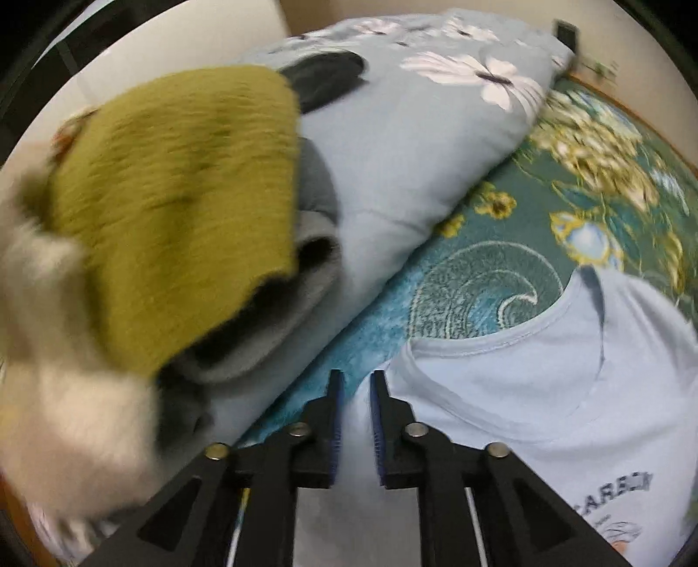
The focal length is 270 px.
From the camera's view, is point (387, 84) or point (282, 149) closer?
point (282, 149)

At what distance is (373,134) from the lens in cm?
21.4

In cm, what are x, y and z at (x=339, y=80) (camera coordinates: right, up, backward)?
(-1.7, 27.8, -24.6)

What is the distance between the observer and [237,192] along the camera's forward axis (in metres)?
0.12

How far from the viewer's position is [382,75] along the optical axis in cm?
27.4

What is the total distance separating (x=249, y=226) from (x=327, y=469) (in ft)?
0.35

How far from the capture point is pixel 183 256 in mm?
102

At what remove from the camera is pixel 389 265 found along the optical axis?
0.18 metres

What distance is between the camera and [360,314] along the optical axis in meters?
0.19

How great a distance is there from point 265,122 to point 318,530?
251mm

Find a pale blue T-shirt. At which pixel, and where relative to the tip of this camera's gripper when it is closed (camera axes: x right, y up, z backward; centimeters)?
(545, 393), offset (13.0, -2.5, -0.8)

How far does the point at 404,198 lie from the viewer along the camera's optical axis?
0.17m

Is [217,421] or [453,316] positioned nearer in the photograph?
[217,421]

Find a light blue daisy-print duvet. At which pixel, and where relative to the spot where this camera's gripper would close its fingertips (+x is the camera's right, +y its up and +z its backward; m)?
(414, 131), offset (0.057, 0.194, -0.073)

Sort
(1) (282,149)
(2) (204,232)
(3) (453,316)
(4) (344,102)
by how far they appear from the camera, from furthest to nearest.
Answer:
(4) (344,102)
(3) (453,316)
(1) (282,149)
(2) (204,232)

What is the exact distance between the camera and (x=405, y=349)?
0.536 feet

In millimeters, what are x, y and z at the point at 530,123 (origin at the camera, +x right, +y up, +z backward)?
(221, 225, -218)

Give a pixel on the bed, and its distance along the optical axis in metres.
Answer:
(501, 244), 0.193 metres

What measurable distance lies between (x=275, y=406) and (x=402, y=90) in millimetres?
361

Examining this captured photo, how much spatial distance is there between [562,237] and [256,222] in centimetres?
24.9

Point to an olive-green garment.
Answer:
(174, 196)
